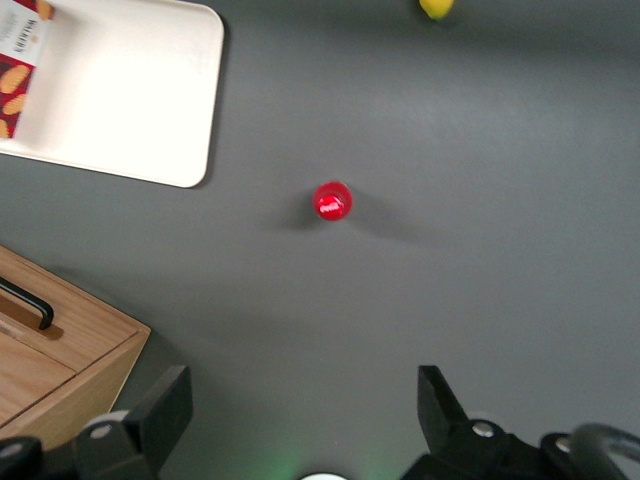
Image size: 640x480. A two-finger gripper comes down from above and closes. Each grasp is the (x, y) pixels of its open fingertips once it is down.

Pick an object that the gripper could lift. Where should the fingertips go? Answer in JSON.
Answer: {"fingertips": [[301, 190], [362, 214]]}

